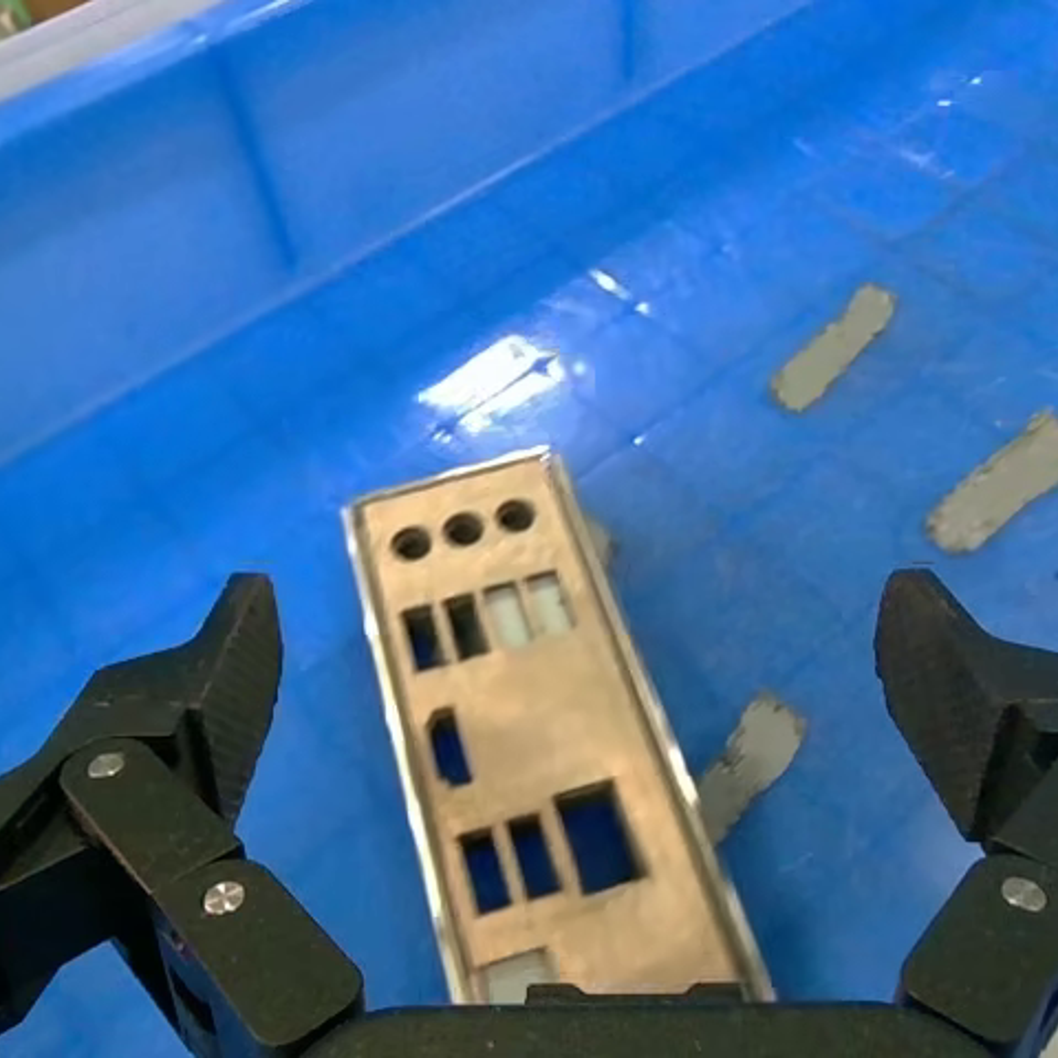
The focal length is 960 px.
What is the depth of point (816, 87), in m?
0.322
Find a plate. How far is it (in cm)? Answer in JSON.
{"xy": [543, 761], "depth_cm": 19.2}
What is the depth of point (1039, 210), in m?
0.289
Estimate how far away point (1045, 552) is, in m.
0.228
